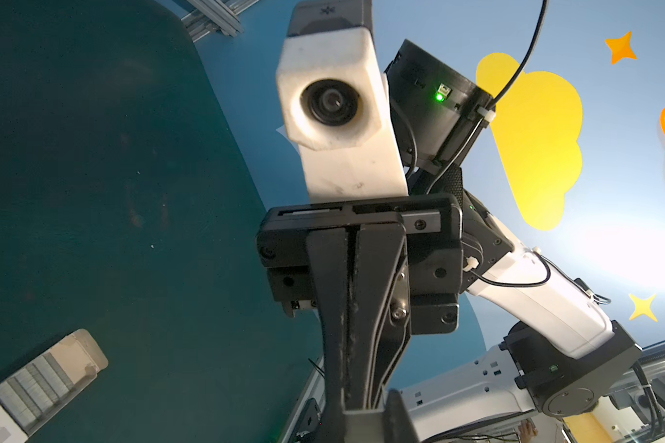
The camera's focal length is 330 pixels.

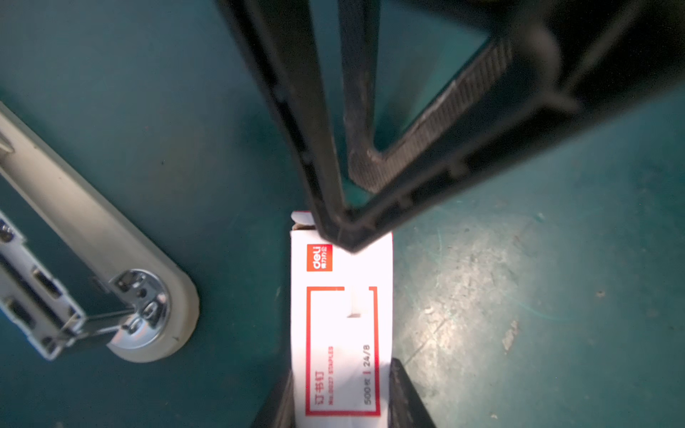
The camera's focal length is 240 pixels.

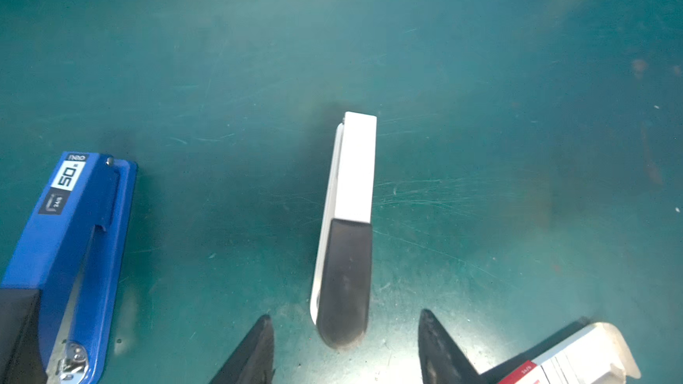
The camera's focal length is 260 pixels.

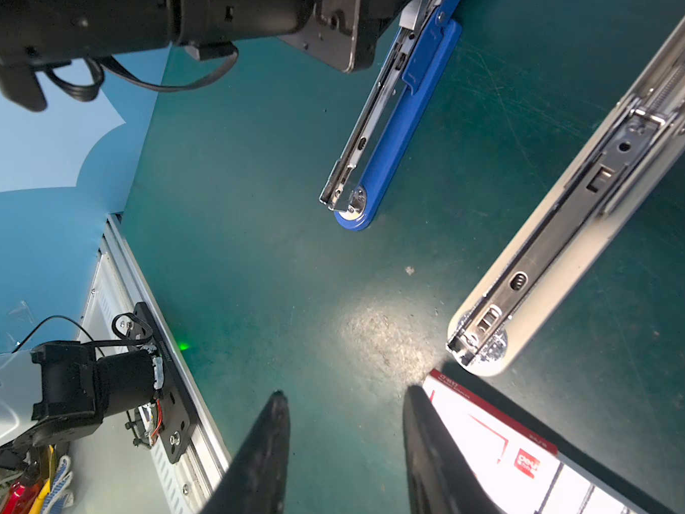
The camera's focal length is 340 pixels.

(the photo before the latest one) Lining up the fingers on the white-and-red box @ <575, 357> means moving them 7.1 inches to the right and 5.1 inches down.
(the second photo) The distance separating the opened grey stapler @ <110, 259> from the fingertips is 3.9 inches.
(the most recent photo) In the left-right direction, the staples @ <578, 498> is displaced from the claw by 4.6 inches to the right.
